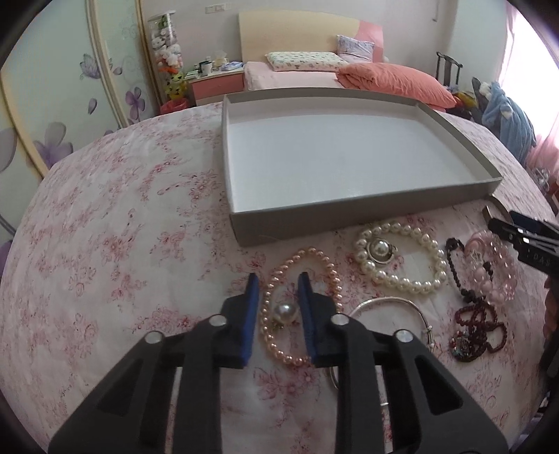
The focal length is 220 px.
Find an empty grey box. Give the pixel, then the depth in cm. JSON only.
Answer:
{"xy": [367, 218], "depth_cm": 14.7}

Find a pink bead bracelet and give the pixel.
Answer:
[500,265]

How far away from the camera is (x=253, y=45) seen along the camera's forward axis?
1.42 meters

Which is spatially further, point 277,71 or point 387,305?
point 277,71

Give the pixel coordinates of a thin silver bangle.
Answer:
[391,301]

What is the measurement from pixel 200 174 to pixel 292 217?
0.378 feet

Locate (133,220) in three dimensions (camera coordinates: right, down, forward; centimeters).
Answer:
(-13.0, -0.6, 15.9)

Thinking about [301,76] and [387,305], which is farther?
[301,76]

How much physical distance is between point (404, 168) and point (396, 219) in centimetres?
8.0

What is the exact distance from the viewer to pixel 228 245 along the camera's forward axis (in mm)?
146

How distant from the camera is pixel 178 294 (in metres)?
0.12

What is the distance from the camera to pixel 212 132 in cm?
23.9

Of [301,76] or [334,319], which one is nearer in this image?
[334,319]

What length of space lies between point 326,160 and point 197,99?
1860mm

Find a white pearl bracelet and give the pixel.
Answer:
[433,251]

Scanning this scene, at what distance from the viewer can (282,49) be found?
59.00 inches

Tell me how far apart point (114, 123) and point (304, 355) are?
5.143ft

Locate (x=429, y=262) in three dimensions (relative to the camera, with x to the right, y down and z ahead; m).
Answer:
(0.115, 0.026, 0.134)

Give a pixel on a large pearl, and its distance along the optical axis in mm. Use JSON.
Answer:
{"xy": [287, 313], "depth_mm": 114}

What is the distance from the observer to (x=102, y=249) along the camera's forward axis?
0.14 m

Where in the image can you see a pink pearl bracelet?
(332, 276)

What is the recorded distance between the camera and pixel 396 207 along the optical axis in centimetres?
14.3

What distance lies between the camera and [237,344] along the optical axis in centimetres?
6.8
